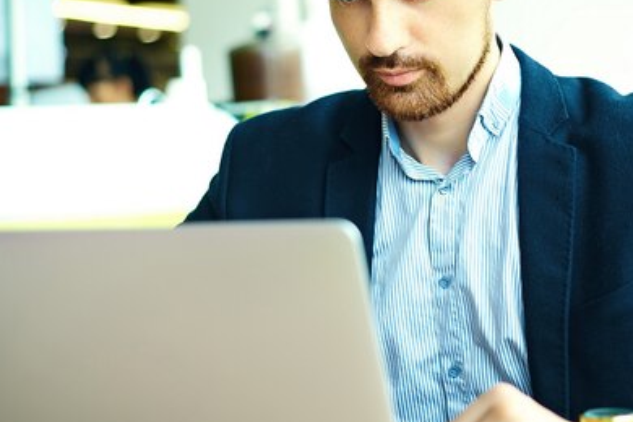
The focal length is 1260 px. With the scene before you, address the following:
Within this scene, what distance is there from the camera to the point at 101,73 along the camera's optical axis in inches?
346

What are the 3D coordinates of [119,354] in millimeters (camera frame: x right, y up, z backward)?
(-136, -99, -886)

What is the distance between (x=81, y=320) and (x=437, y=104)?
0.68 m

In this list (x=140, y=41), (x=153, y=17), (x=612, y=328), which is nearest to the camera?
(x=612, y=328)

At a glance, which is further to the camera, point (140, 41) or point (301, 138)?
point (140, 41)

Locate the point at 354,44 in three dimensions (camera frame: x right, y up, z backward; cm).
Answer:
(4, 19, -146)

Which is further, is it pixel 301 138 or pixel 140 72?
pixel 140 72

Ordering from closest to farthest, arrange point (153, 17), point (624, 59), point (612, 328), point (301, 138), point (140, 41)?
1. point (612, 328)
2. point (301, 138)
3. point (624, 59)
4. point (153, 17)
5. point (140, 41)

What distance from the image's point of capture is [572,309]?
55.2 inches

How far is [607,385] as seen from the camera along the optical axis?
139cm

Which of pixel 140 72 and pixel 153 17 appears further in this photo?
pixel 153 17

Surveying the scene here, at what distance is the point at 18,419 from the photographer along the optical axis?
0.98 meters

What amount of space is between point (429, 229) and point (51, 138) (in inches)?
43.0

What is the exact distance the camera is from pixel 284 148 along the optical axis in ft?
5.41

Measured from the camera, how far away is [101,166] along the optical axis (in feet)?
8.09

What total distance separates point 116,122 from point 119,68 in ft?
22.8

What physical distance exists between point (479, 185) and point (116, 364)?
75 cm

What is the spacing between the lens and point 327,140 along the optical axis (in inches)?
64.4

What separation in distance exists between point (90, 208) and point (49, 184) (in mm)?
96

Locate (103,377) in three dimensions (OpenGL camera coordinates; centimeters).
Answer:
(-15, -12, -90)

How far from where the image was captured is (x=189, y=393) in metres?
0.86

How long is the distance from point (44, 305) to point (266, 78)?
10.7 feet

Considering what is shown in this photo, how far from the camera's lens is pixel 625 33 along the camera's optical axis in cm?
582
